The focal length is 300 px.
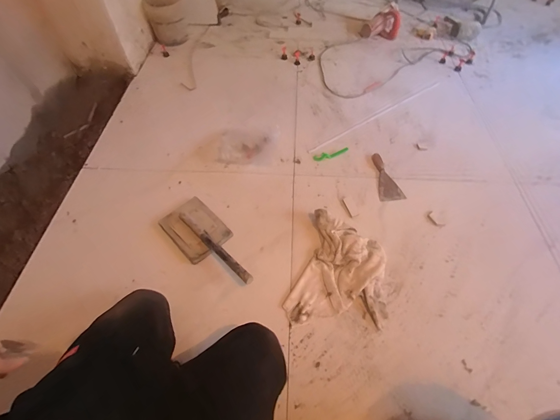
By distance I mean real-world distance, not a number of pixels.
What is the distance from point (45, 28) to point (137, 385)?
1.411 metres

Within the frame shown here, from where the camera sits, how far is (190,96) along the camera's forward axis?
51.90 inches

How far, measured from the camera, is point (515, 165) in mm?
1044

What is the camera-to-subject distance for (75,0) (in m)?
1.193

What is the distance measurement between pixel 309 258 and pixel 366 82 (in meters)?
0.916

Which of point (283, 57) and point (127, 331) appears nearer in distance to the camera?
point (127, 331)

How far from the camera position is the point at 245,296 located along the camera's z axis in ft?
2.667

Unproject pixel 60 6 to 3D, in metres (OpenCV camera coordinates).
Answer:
(-0.875, -0.811, 1.182)

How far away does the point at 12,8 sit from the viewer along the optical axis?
1088 mm

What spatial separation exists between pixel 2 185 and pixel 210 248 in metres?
0.802

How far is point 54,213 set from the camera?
960 mm

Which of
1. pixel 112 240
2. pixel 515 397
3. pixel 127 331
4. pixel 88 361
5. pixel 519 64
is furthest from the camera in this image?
pixel 519 64

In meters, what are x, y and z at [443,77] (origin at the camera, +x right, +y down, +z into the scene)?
(0.749, -0.605, 1.360)

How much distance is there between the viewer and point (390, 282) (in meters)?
0.838

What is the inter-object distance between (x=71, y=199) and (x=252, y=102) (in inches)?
30.20

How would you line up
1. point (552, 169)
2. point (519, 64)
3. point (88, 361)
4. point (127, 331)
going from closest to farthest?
point (88, 361), point (127, 331), point (552, 169), point (519, 64)

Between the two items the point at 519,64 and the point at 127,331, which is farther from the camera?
the point at 519,64

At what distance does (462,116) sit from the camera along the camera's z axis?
1.213 metres

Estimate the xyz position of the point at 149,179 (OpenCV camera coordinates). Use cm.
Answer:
(-46.4, -10.9, 105.4)

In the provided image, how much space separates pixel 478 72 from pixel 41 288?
187.0 centimetres

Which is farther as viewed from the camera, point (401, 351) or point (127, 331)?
point (401, 351)

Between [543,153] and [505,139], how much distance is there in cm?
12.4

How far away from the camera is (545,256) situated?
33.40 inches
